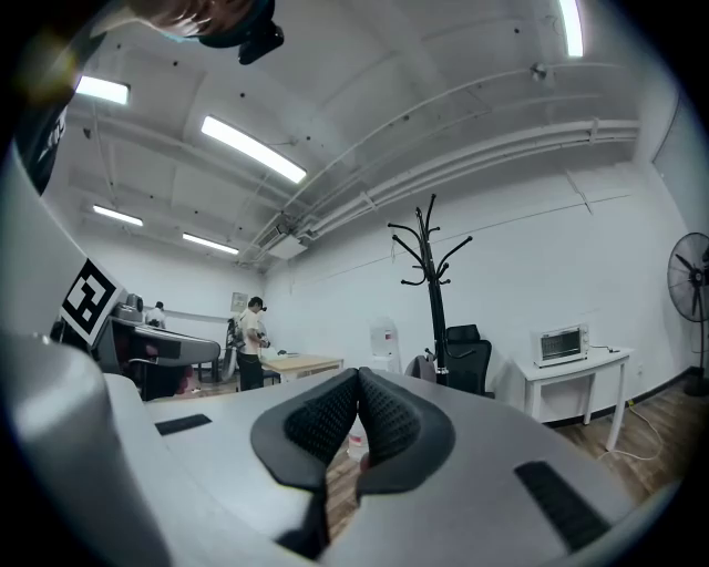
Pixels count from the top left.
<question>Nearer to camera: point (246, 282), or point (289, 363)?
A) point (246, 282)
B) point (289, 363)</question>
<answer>B</answer>
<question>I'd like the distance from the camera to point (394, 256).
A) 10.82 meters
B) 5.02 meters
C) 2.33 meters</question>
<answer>C</answer>
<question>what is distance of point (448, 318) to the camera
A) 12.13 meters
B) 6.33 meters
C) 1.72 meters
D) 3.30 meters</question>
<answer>C</answer>
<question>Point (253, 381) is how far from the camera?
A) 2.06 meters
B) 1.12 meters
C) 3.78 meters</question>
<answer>A</answer>
